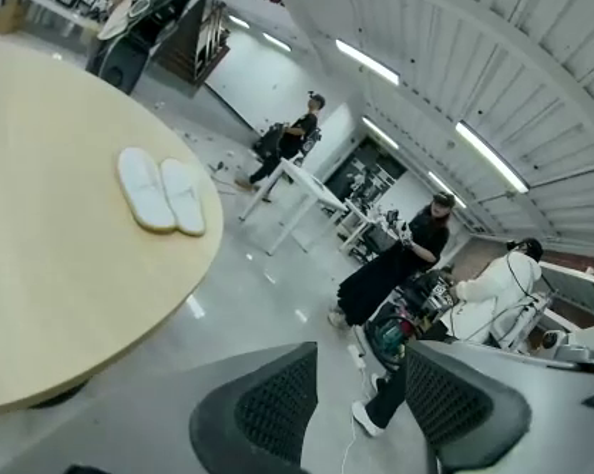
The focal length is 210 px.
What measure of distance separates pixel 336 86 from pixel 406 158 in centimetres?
247.9

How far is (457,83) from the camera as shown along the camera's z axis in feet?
6.136

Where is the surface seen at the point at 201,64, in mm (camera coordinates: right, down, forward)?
(-2734, -4344, 4801)

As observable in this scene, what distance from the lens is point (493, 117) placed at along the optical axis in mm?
1753

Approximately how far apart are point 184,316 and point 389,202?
4636mm

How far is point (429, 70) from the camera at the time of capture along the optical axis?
2.134m

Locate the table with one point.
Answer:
(3,231)

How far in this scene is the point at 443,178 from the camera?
13.704 feet

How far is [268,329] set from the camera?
1.457 m

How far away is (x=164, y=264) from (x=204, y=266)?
0.076 m

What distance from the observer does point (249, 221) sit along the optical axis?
8.234 ft

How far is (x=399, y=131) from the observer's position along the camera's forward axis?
14.675ft

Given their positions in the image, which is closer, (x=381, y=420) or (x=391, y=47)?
(x=381, y=420)

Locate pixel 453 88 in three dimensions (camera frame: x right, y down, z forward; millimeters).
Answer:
(1946, -2055, 2021)

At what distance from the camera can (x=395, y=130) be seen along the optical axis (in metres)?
4.515

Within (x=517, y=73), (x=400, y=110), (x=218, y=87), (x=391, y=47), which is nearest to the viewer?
(x=517, y=73)

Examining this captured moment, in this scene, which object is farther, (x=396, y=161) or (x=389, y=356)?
(x=396, y=161)

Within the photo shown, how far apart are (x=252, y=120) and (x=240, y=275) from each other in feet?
16.889
